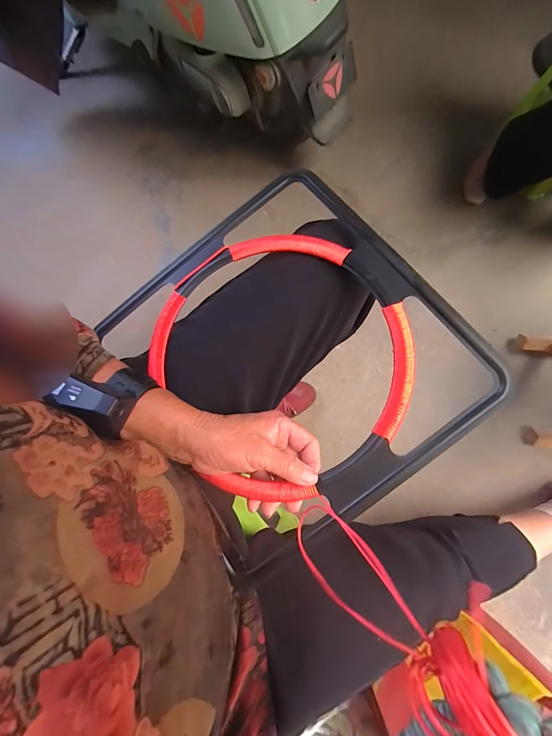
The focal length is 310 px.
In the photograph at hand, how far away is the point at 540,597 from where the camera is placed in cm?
63.7

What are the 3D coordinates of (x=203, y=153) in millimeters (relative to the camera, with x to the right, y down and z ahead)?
(-231, -692, 996)

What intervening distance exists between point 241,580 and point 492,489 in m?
0.626

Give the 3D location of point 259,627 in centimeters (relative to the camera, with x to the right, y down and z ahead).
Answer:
(-1.5, 24.2, 29.8)

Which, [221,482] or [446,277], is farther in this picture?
[446,277]

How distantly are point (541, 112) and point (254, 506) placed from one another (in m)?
1.042

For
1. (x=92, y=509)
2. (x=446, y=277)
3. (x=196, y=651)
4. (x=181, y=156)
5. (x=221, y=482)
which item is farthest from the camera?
(x=181, y=156)

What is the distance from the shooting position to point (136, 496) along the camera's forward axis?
248 millimetres

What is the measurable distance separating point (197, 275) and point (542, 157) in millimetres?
872

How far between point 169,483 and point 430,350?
2.360 ft

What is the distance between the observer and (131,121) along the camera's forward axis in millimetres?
1092

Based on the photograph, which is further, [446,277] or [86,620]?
[446,277]

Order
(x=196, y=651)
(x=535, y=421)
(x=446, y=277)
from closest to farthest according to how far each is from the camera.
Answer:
(x=196, y=651) → (x=535, y=421) → (x=446, y=277)

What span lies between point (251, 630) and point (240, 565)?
54mm

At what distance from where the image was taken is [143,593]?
0.205 metres

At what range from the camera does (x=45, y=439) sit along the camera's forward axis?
0.196 m

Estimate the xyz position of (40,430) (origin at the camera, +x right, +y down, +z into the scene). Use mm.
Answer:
(-147, 39, 199)

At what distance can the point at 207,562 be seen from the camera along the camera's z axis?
0.259 m

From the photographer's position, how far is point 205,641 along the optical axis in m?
0.229

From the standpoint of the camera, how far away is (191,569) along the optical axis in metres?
0.238

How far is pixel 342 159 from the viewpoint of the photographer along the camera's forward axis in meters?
0.920

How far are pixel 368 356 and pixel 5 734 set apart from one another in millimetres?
729

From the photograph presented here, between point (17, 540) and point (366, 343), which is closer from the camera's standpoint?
point (17, 540)
